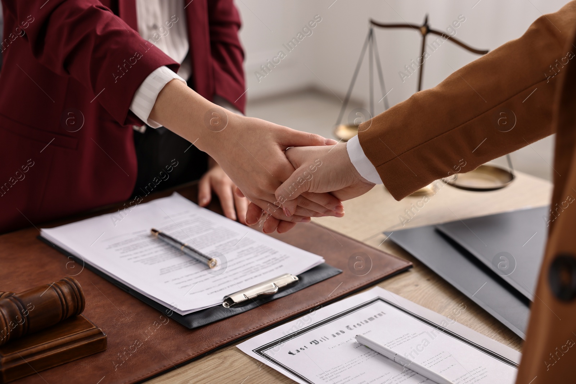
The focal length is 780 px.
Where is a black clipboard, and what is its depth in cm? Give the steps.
Pixel: (219, 309)
Edges: (37, 238), (341, 272)
Size in the image = √((341 − 37)² + (272 − 238)²) = 306 px
Physical size ≈ 29.3 cm
Distance from the camera = focal length × physical size ÷ size in the image = 780 × 29.3 ÷ 306 = 74.7 cm
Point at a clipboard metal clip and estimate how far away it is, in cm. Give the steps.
Pixel: (259, 289)
Edges: (221, 304), (297, 276)
Size in the image = √((297 − 221)² + (304 − 276)²) = 81 px
Physical size ≈ 7.8 cm
Distance from the camera = focal length × physical size ÷ size in the image = 780 × 7.8 ÷ 81 = 75.1 cm
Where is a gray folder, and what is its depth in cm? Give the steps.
Pixel: (486, 259)
Edges: (385, 233), (537, 275)
Size in the image = √((537 − 385)² + (275 − 233)²) = 158 px
Physical size ≈ 17.0 cm
Distance from the camera = focal length × physical size ÷ size in the image = 780 × 17.0 ÷ 158 = 83.9 cm
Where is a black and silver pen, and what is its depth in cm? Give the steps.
Pixel: (185, 248)
Edges: (149, 230), (217, 266)
Size in the image = √((217 − 149)² + (266 − 230)²) = 77 px
Physical size ≈ 8.0 cm
Distance from the camera = focal length × physical size ÷ size in the image = 780 × 8.0 ÷ 77 = 81.0 cm
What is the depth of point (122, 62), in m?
0.795
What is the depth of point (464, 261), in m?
0.838
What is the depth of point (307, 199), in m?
0.889
